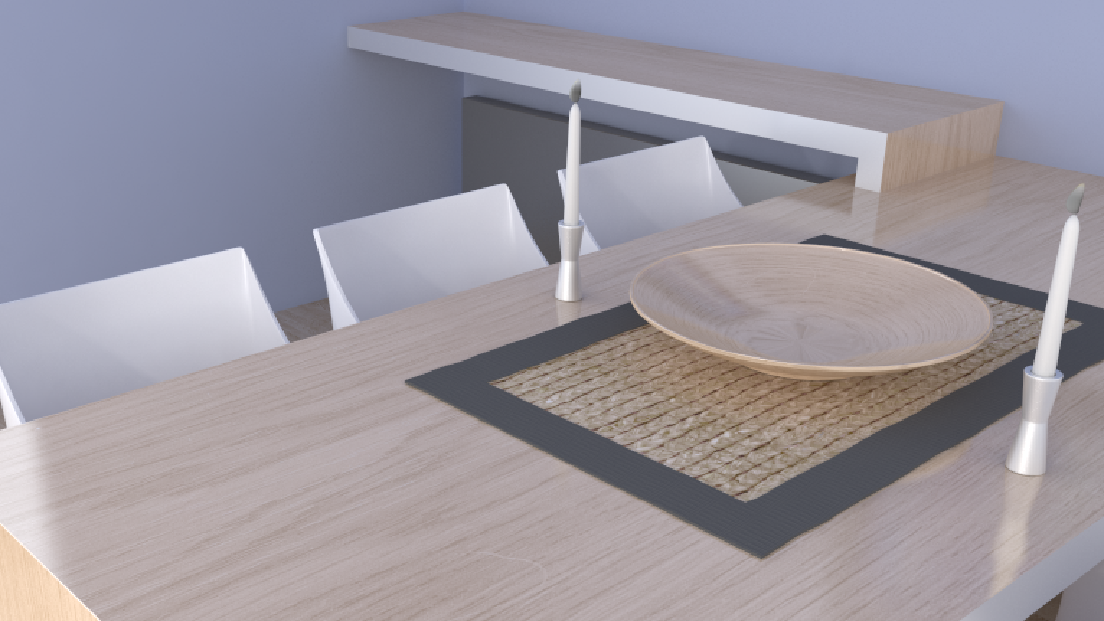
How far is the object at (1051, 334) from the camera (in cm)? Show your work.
Endpoints: (1076, 186), (1025, 475)
Real size: about 33.1 cm
Size in pixels = sqrt((1076 - 1025)^2 + (475 - 186)^2) = 293 px
Focal length: about 1280 px
Distance = focal length * real size / size in pixels = 1280 * 33.1 / 293 = 144.6 cm
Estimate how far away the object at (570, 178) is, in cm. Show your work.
Endpoints: (573, 83), (569, 302)
Real size: about 33.9 cm
Size in pixels = sqrt((573 - 569)^2 + (302 - 83)^2) = 219 px
Distance = focal length * real size / size in pixels = 1280 * 33.9 / 219 = 198.1 cm
